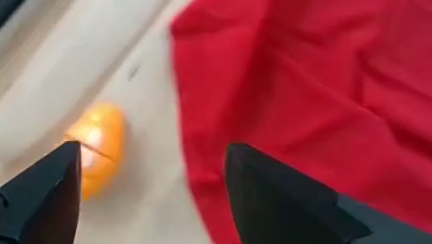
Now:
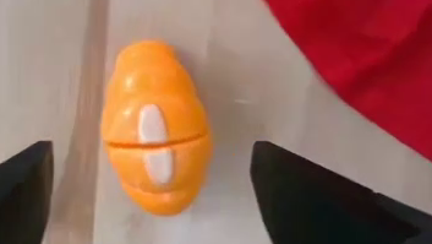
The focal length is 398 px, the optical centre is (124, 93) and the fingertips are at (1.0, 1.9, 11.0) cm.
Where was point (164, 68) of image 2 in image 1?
[115, 121]
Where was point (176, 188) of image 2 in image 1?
[89, 177]
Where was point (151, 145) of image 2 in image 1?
[89, 147]
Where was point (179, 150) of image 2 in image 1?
[100, 158]
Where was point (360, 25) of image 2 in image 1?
[213, 157]
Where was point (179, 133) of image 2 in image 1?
[105, 151]
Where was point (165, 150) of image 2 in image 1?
[94, 153]
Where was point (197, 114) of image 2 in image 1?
[118, 150]
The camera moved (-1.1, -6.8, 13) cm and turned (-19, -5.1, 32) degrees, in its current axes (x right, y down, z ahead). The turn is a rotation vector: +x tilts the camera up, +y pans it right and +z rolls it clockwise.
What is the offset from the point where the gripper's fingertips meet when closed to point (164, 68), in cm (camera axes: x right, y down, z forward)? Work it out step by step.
In image 1: (115, 121)
Lens distortion: small
With the camera's turn undone = (115, 121) rotated by (19, 5.1, -32) degrees = (129, -16)
Disparity in y = -16 - 68 = -84 px
Pixels from centre = -16 - 93 = -109 px
Depth = (focal length * move down - pixels from centre * move ahead) / disparity = (398 * (-6.8) - (-109) * 13) / (-84) = (-2706.4 - (-1417)) / (-84) = -1289.4 / (-84) = 15.4 cm
Right of the camera = (x - centre x) * depth / focal length = (164 - 124) * 15.4 / 398 = 1.5 cm
Down from the camera = (y - centre y) * depth / focal length = (68 - 93) * 15.4 / 398 = -1.0 cm
From the fingertips = (right, down, depth) - fingertips = (1.5, -1.0, 15.4) - (1.0, 1.9, 11.0) = (0.5, -2.9, 4.4) cm
Would closing now pinch that exact spot? no
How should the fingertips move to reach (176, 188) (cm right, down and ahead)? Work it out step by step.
In image 1: (89, 177)
Lens distortion: small
With the camera's turn undone = (89, 177) rotated by (19, 5.1, -32) degrees = (136, 46)
Disparity in y = 46 - 188 = -142 px
Pixels from centre = 46 - 93 = -47 px
Depth = (focal length * move down - pixels from centre * move ahead) / disparity = (398 * (-6.8) - (-47) * 13) / (-142) = (-2706.4 - (-611)) / (-142) = -2095.4 / (-142) = 14.8 cm
Right of the camera = (x - centre x) * depth / focal length = (176 - 124) * 14.8 / 398 = 1.9 cm
Down from the camera = (y - centre y) * depth / focal length = (188 - 93) * 14.8 / 398 = 3.5 cm
From the fingertips = (right, down, depth) - fingertips = (1.9, 3.5, 14.8) - (1.0, 1.9, 11.0) = (0.9, 1.6, 3.8) cm
Would closing now pinch that exact spot? no
